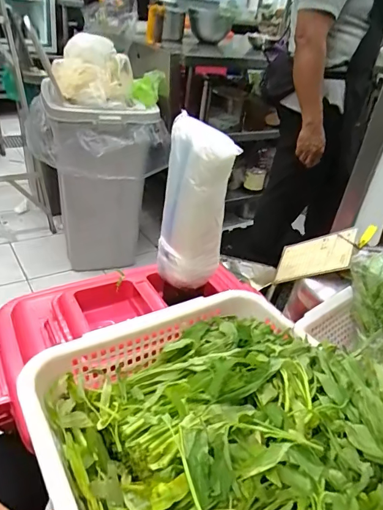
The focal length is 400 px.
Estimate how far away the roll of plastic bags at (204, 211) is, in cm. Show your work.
Edge pixels: (207, 124), (187, 289)
Actual span ≈ 24.7 cm
Apparent span = √((207 − 187)² + (289 − 124)²) = 166 px
Distance = focal length × actual span / apparent span = 400 × 24.7 / 166 = 59.5 cm
